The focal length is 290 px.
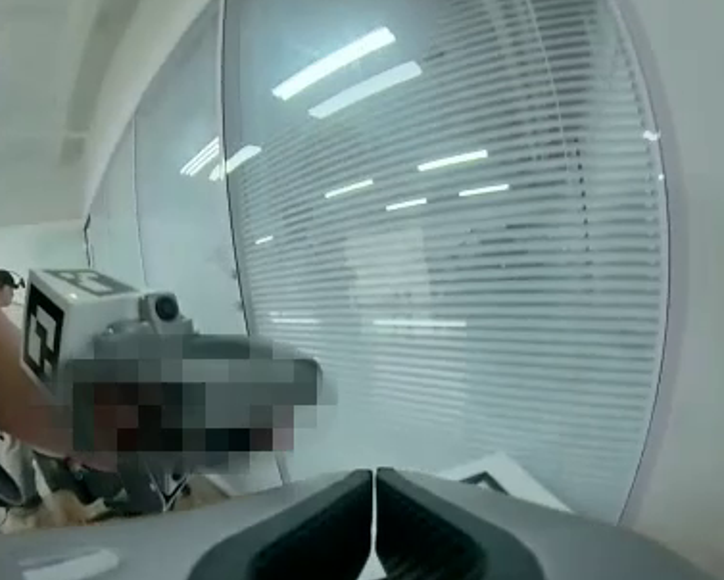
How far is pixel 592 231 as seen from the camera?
0.454 m

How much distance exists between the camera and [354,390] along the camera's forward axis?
0.793 meters

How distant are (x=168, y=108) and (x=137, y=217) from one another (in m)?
0.788

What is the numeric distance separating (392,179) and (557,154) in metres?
0.351

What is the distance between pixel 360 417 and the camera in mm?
792

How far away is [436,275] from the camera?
24.60 inches

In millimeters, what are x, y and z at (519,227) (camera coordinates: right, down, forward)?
(307, -128, 526)

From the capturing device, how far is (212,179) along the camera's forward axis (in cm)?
105.4

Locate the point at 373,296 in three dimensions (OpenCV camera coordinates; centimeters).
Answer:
(2.8, 1.6, 72.0)

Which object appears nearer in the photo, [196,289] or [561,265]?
[561,265]

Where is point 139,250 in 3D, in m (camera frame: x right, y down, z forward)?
(-1.504, -0.297, 1.718)

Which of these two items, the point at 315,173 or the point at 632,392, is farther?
the point at 315,173

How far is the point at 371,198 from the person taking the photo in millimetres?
692

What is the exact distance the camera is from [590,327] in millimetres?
468

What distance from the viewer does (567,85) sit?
1.428 ft

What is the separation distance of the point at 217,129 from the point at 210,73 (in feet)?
0.987

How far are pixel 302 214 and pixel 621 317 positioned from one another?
806 mm

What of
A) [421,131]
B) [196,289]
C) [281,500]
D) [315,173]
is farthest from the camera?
[196,289]

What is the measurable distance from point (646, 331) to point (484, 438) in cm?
41.5

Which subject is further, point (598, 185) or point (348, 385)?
point (348, 385)

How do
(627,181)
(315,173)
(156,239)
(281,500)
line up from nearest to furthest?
(281,500)
(627,181)
(315,173)
(156,239)

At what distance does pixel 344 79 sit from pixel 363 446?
1.028 meters

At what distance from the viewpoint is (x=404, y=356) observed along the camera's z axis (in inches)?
27.13
